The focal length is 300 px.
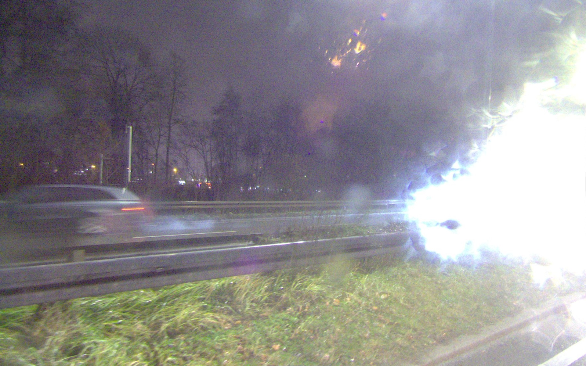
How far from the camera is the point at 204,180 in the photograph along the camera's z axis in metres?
17.6

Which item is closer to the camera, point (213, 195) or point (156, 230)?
point (156, 230)

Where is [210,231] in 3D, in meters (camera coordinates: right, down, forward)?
(-2.61, 1.38, 9.20)

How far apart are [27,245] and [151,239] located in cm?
293

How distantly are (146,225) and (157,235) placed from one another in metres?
0.52

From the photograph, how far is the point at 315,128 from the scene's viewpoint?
4969cm

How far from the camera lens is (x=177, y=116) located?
35752 mm

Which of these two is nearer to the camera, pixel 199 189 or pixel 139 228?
pixel 139 228

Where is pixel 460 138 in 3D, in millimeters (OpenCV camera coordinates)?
(20299, -5485, 37011)

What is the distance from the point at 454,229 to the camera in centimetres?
525

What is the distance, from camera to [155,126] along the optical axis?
35794 millimetres

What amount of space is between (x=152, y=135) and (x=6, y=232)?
30421mm

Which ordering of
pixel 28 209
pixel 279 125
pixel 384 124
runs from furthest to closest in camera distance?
pixel 279 125 → pixel 384 124 → pixel 28 209

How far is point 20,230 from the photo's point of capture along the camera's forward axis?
7789mm

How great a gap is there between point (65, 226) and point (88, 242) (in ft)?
2.27

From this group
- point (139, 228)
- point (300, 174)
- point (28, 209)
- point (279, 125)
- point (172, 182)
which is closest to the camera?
point (28, 209)

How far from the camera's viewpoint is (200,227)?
34.0 ft

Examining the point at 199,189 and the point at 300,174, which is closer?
the point at 199,189

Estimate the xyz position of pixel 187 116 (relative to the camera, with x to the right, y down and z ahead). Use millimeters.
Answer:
(-15508, -9591, 43357)

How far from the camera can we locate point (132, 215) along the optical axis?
9.18 meters

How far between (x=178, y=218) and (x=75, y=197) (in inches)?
171

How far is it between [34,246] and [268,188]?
15.0m

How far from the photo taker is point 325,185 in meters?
25.3
